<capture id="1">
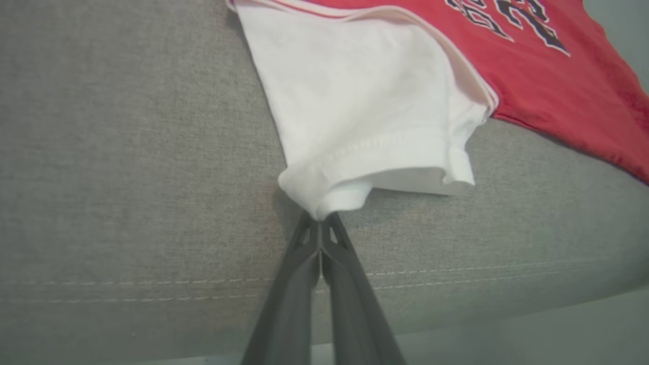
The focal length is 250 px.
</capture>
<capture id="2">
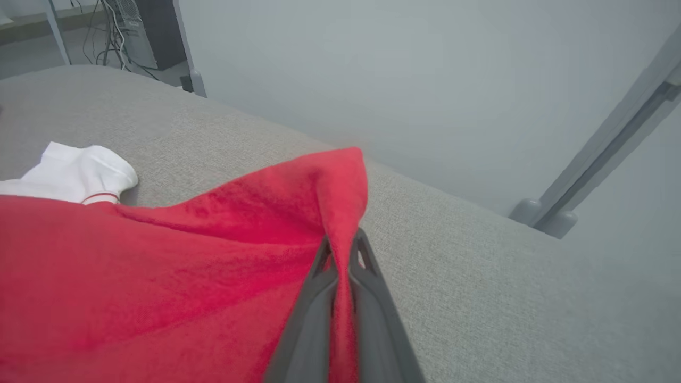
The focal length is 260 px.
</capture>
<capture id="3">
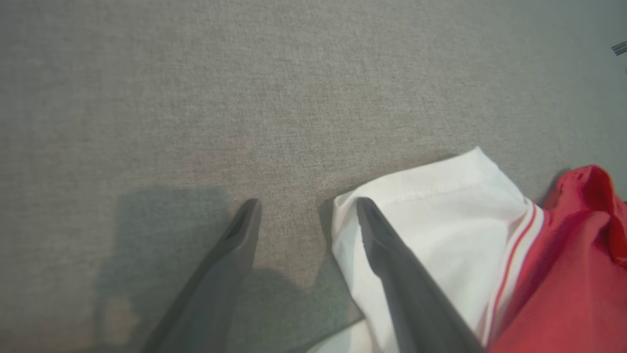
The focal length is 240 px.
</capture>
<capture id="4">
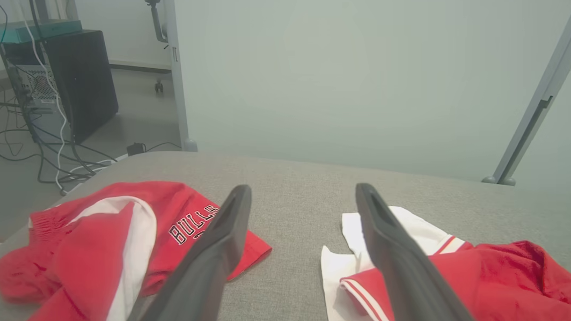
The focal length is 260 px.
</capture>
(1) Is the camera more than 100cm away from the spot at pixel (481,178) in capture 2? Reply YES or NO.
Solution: NO
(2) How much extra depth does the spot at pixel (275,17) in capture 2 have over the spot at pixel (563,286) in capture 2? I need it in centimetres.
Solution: 33.9cm more distance.
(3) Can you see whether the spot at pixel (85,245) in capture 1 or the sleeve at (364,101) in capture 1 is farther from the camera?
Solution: The sleeve at (364,101) in capture 1 is further.
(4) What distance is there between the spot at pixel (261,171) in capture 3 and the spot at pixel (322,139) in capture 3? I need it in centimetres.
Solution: It's about 3.4cm.
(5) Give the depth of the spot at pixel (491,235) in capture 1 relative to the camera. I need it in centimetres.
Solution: I'd estimate 14.1cm.
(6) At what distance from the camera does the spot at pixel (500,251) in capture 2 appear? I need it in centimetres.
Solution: I'd say 24.8cm.
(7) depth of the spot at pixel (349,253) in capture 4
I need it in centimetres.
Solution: About 29.2cm.
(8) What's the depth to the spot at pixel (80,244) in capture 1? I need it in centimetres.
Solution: Approximately 8.5cm.
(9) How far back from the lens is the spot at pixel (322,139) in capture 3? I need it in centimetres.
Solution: It's about 11.7cm away.
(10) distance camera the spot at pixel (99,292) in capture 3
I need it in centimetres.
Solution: About 7.3cm.
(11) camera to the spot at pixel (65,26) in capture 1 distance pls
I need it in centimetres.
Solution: About 9.8cm.
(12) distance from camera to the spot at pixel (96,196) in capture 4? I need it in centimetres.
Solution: Its depth is about 31.5cm.
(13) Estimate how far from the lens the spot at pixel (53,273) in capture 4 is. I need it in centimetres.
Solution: I'd say 19.7cm.
